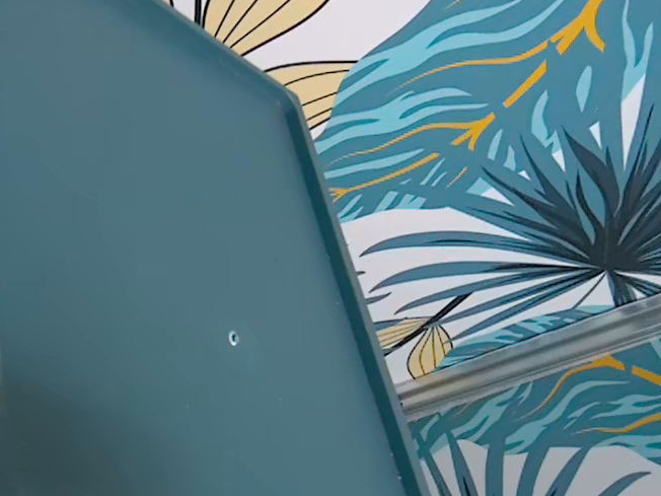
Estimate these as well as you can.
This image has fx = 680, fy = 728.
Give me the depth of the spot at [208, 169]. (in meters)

Somewhere near 0.200 m.

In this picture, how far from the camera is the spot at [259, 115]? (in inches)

About 9.7 in from the camera.

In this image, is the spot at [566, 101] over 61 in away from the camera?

No.

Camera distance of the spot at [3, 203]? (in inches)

It's 4.6 in away.

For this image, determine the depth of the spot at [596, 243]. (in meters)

Somewhere near 0.812 m.

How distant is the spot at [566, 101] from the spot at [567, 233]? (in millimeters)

About 184 mm, straight-line.

